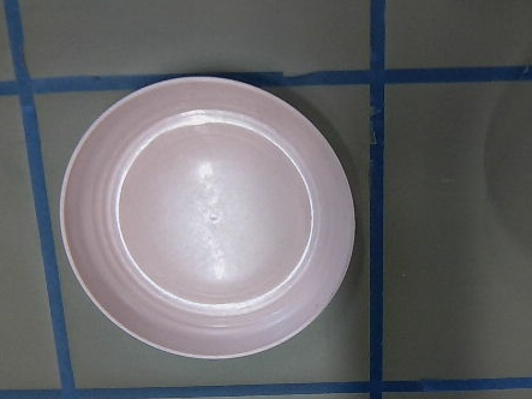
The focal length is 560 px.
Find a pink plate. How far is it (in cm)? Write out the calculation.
Pixel: (208, 206)
Endpoints: (60, 218), (353, 218)
Size in pixels = 353 - 60 = 293 px
Real size ≈ 20.2 cm
Depth = focal length × real size / size in pixels = 560 × 20.2 / 293 = 38.6 cm
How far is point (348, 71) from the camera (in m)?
0.376
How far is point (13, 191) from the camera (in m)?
0.397
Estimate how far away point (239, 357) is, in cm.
43.0
